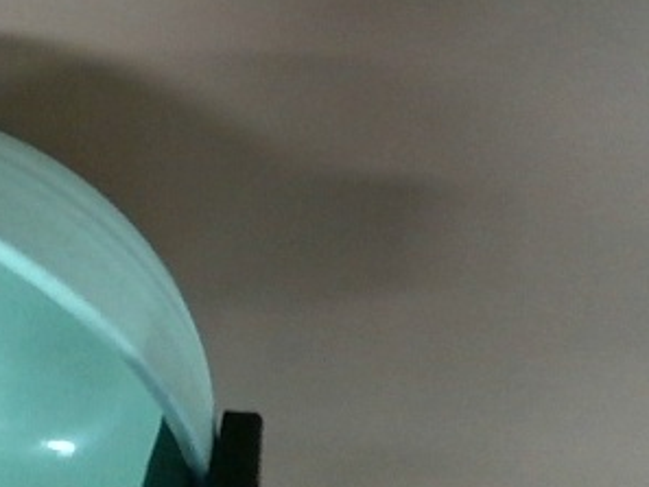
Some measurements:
> pixel (564, 51) vs pixel (189, 245), which is further away
Pixel (189, 245).
> Please determine how far apart pixel (510, 457) and pixel (564, 51) are.
Roughly 11.8 centimetres.
> Please give distance of pixel (634, 387) from pixel (189, 245).
Roughly 11.7 centimetres.
